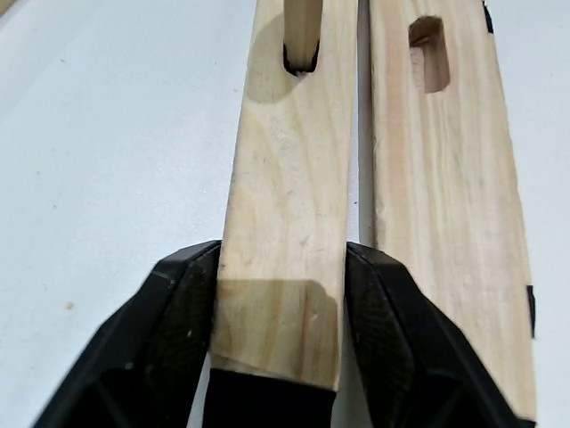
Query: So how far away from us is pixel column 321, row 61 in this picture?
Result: Depth: 4 in.
